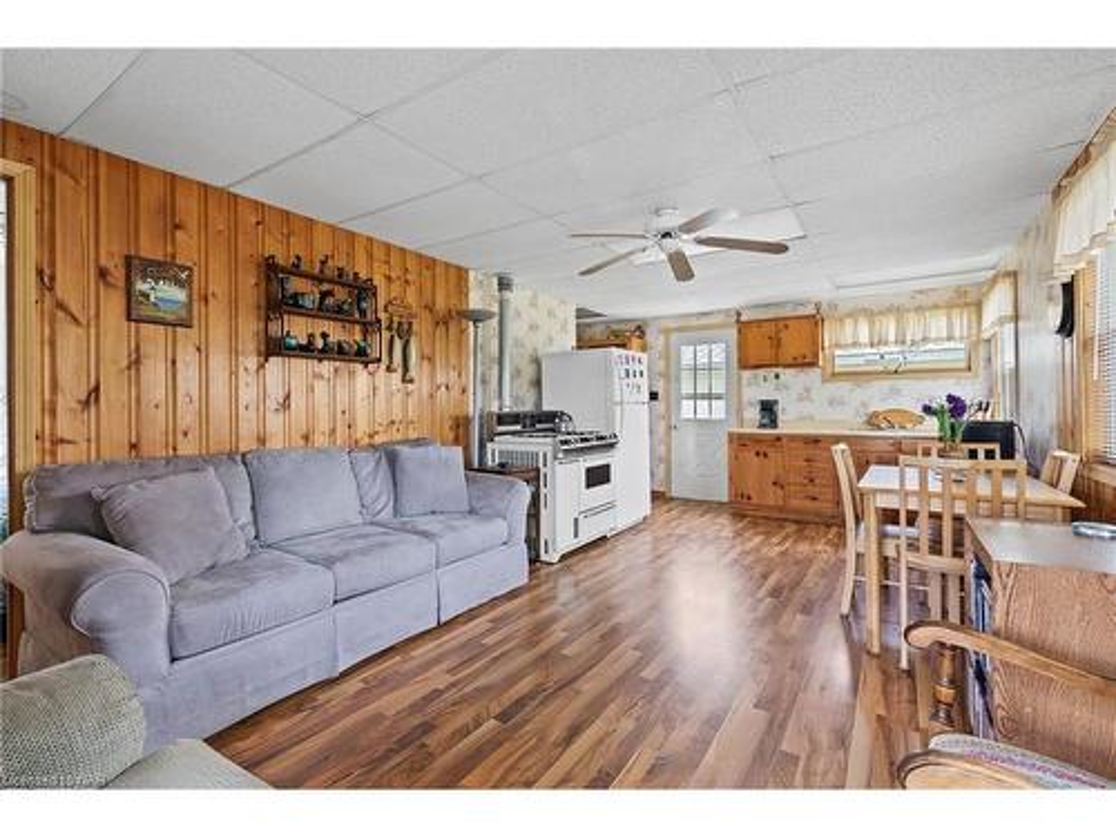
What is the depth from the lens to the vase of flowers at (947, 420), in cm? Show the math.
Edges: (947, 393), (947, 455)
True size parallel to the image plane ≈ 35.8 cm
Size in pixels = 455 - 393 = 62 px
Focal length ≈ 530 px
Distance from the camera = focal length * true size / size in pixels = 530 * 35.8 / 62 = 306.0 cm
